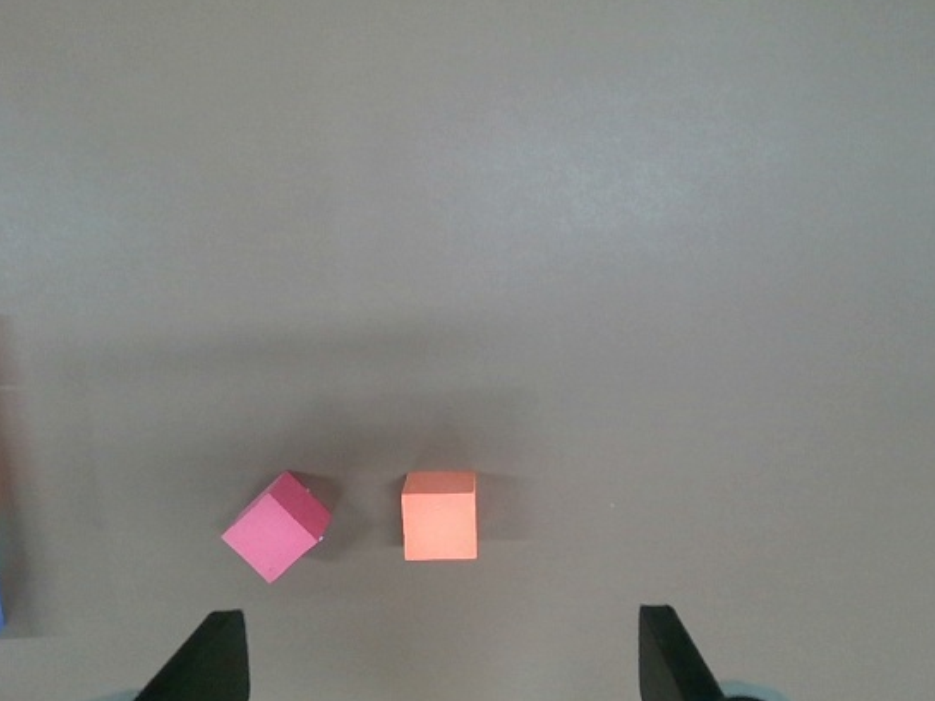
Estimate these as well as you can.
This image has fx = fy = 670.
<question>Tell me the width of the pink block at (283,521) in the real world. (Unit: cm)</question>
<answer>7.6 centimetres.</answer>
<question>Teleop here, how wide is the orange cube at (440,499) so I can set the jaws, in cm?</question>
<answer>6.0 centimetres.</answer>
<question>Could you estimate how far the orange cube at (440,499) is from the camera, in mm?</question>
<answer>555 millimetres.</answer>
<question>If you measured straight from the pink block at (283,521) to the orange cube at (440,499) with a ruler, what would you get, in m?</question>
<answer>0.132 metres.</answer>
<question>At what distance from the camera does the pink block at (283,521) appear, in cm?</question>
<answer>55.5 centimetres.</answer>
